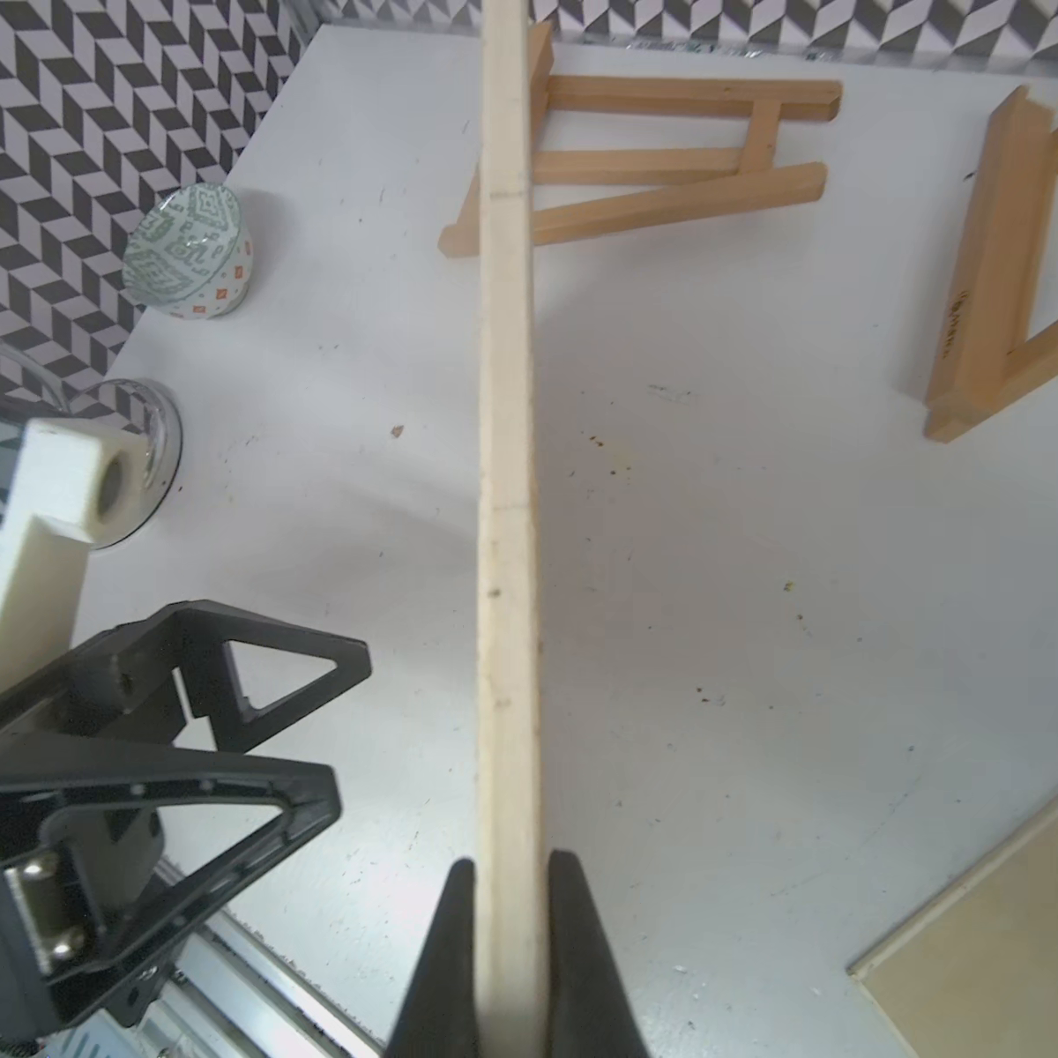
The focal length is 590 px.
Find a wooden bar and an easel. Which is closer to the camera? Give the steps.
Wooden bar: at (703, 97), depth ≈ 45.3 cm
Easel: at (991, 361), depth ≈ 33.0 cm
Compare the depths: 33.0 < 45.3
Answer: easel
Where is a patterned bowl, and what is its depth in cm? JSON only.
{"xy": [191, 248], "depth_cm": 52.7}
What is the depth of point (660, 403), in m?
0.401
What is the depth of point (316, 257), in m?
0.530
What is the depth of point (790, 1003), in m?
0.287
